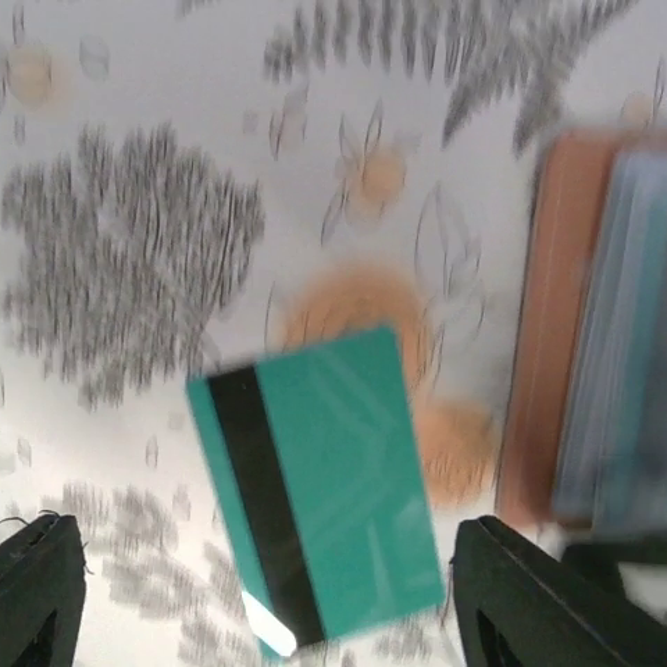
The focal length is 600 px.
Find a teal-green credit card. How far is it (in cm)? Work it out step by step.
Position in the image: (303, 423)
Edges: (224, 521), (420, 468)
Size in the image = √((420 − 224)² + (521 − 468)²) = 203 px
Actual size ≈ 5.3 cm
Depth = focal length × actual size ÷ size in the image = 600 × 5.3 ÷ 203 = 15.7 cm
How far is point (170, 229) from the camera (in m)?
0.137
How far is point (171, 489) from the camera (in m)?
0.150
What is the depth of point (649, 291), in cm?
14.7
